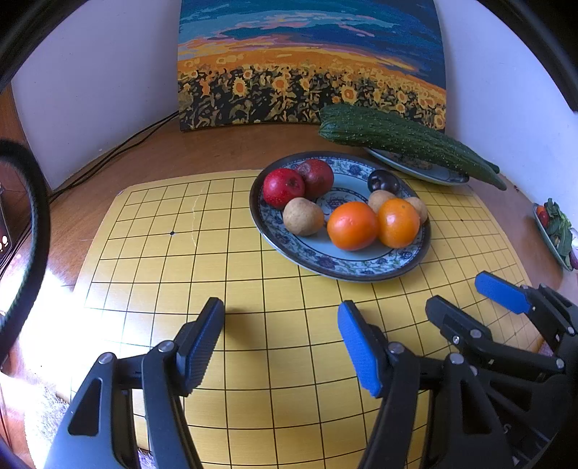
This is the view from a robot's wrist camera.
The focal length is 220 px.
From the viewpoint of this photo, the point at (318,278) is 13.8 centimetres away.
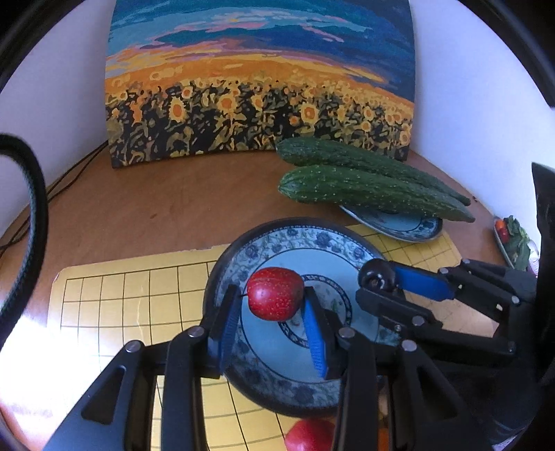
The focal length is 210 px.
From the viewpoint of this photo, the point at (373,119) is 27.1 centimetres away.
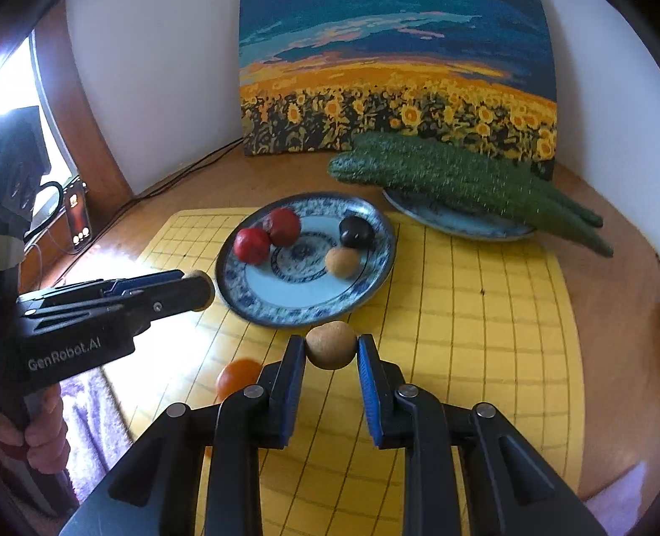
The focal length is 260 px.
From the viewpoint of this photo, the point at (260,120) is 36.3 centimetres away.
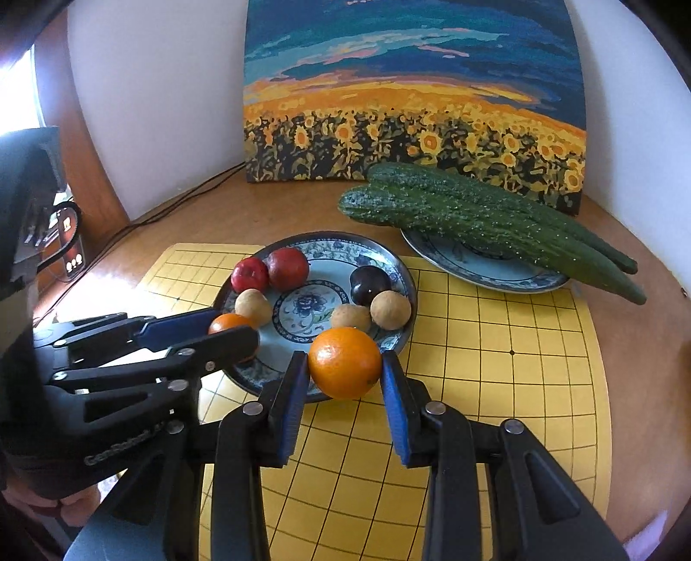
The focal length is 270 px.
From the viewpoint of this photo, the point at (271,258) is 18.6 centimetres away.
